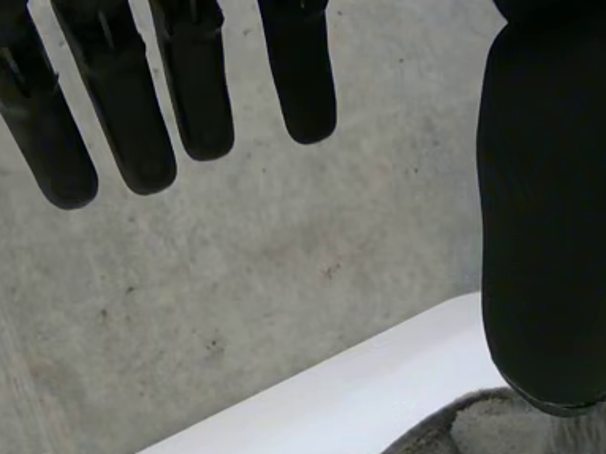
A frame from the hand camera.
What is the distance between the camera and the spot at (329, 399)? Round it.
About 0.67 metres.
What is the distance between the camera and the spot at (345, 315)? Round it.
About 0.85 metres.
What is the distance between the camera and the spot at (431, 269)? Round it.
About 0.97 metres.
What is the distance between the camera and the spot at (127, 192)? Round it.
About 0.70 metres.
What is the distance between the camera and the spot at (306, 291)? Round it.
About 0.82 metres.
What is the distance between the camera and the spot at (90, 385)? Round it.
About 0.63 metres.
